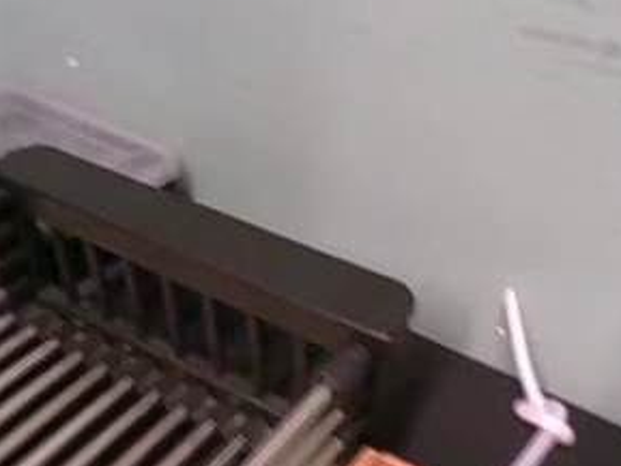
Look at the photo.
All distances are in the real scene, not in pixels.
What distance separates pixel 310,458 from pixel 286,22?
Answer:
20.1 cm.
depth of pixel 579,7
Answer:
30.3 cm.
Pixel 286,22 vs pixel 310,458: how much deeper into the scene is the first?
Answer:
10.4 cm.
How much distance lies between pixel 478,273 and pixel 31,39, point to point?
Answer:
30.8 cm.
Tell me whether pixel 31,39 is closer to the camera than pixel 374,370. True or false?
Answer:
False.
